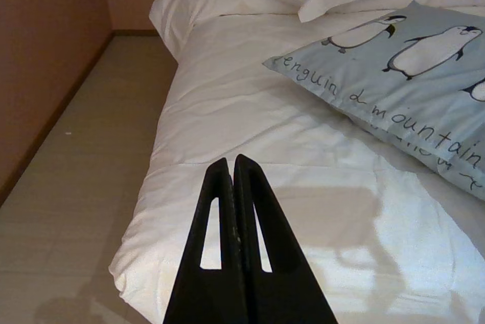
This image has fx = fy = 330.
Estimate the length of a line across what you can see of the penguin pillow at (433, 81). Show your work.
Physical size ≈ 23.4 cm
Edges: (395, 145), (474, 16)
Size in the image = √((474 - 395)² + (145 - 16)²) = 151 px
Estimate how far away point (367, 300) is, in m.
0.395
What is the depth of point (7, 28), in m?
1.254
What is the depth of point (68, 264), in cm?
108.6
